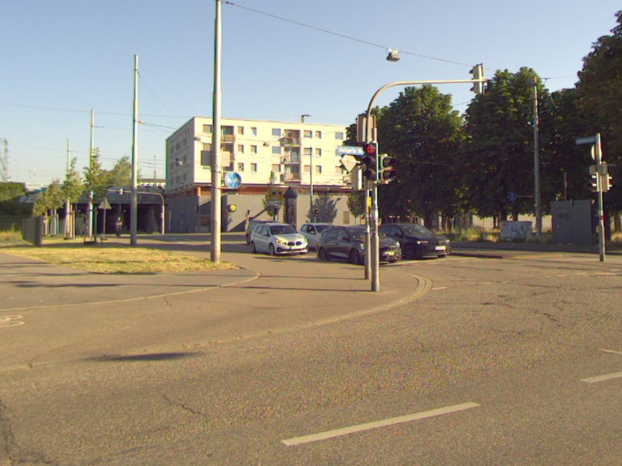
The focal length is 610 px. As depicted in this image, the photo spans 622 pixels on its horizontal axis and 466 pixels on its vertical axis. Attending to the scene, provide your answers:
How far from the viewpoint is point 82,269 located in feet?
57.3

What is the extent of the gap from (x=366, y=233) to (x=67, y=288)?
6.45m

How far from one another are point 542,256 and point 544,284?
8469mm

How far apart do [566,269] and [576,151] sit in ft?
127

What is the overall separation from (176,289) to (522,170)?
140 feet

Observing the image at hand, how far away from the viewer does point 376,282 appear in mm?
14212

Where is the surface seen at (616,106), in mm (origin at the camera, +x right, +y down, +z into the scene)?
(17934, -7121, 34729)

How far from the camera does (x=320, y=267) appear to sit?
707 inches

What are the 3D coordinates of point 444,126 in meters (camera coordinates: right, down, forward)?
(11.82, -8.96, 53.13)

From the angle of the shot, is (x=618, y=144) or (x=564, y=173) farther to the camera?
(x=564, y=173)

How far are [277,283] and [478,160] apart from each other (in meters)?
42.5

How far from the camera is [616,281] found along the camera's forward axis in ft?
42.1

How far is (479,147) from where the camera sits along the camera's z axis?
49106 mm

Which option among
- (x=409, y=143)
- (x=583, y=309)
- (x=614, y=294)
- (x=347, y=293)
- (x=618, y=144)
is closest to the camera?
(x=583, y=309)

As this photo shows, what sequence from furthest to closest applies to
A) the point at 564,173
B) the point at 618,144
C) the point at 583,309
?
the point at 564,173 → the point at 618,144 → the point at 583,309

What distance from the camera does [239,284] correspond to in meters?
13.6

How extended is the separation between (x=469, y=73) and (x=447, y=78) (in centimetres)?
125

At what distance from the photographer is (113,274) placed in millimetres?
15977

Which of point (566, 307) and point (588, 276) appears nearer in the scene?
point (566, 307)

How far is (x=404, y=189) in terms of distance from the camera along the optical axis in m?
58.0

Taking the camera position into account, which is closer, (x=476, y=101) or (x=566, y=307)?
(x=566, y=307)

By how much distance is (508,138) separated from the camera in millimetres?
46706

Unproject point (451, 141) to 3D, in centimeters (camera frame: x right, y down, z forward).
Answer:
(1263, -790, 5406)
